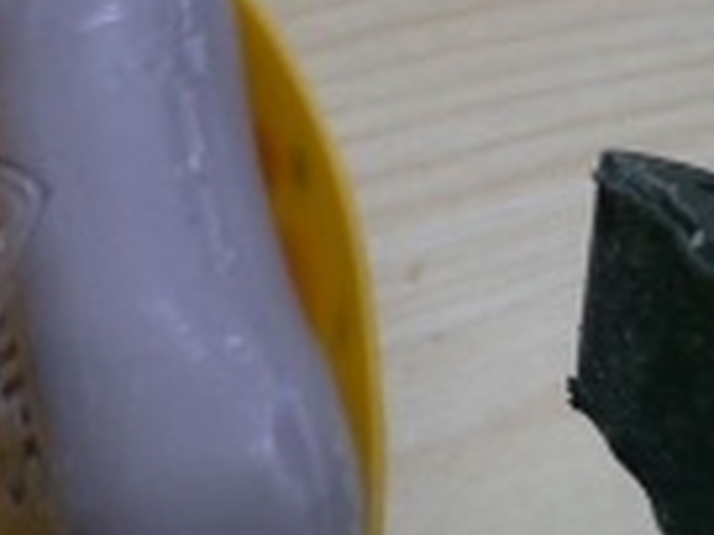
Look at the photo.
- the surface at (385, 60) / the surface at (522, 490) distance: 79 mm
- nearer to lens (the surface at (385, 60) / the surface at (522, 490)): the surface at (522, 490)
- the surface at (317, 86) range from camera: 201 mm
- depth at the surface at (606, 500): 180 mm
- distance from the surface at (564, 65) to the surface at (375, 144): 43 mm
